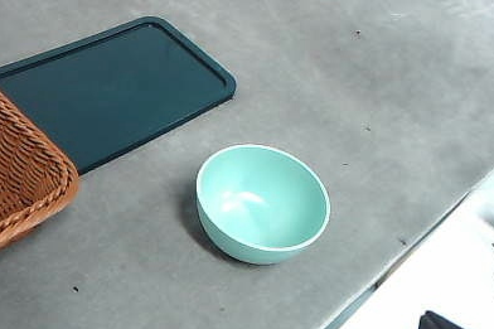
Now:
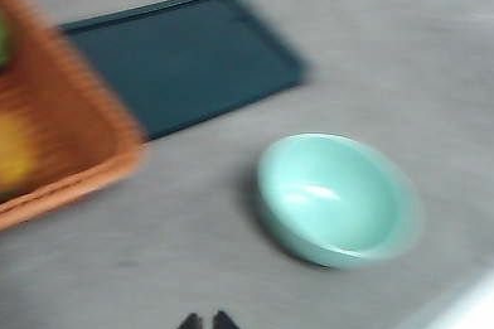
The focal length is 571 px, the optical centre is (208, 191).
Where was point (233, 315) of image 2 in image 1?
[178, 322]
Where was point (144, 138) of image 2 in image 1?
[84, 168]
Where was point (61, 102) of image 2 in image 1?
[0, 145]
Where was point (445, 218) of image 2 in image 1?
[371, 209]
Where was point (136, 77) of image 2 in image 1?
[72, 111]
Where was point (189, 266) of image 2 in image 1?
[135, 283]
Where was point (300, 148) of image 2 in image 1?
[227, 162]
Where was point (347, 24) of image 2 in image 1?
[270, 37]
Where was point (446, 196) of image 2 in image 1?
[371, 188]
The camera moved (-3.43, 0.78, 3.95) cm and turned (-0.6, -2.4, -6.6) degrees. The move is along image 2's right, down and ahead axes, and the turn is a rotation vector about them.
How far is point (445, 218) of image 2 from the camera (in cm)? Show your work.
Same point in image 1: (371, 209)
Lens distortion: small
Without the rotation = (371, 209) rotated by (0.6, 2.4, 6.6) degrees = (394, 223)
Parallax in x = 394 − 445 = -51 px
Pixels from centre = 394 − 208 = 186 px
Depth = (focal length × move right − pixels from centre × move ahead) / parallax = (571 × (-3.43) − 186 × 3.95) / (-51) = (-1958.53 − 734.7) / (-51) = -2693.23 / (-51) = 52.8 cm
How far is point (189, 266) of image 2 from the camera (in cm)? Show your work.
Same point in image 1: (135, 283)
Lens distortion: small
Without the rotation = (135, 283) rotated by (0.6, 2.4, 6.6) degrees = (150, 269)
Parallax in x = 150 − 189 = -39 px
Pixels from centre = 150 − 208 = -58 px
Depth = (focal length × move right − pixels from centre × move ahead) / parallax = (571 × (-3.43) − (-58) × 3.95) / (-39) = (-1958.53 − (-229.1)) / (-39) = -1729.43 / (-39) = 44.3 cm
